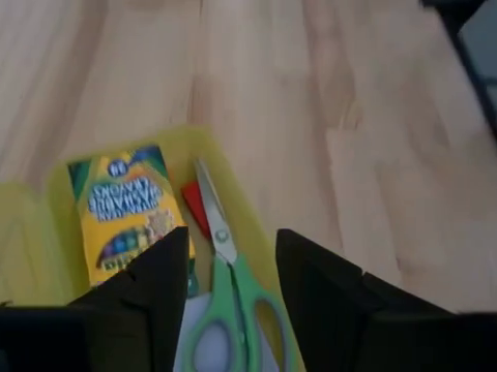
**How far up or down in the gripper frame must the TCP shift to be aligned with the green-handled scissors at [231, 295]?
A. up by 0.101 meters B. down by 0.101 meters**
B

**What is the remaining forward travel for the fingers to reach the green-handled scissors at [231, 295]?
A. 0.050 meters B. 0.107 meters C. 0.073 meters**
B

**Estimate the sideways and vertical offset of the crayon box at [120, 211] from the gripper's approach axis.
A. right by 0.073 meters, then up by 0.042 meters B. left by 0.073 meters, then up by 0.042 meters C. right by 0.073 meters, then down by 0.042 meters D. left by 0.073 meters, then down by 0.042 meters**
D

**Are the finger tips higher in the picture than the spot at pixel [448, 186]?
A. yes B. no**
B

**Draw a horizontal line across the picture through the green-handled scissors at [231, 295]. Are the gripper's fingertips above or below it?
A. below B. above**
B

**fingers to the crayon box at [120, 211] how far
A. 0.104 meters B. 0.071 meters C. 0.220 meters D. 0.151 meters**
D

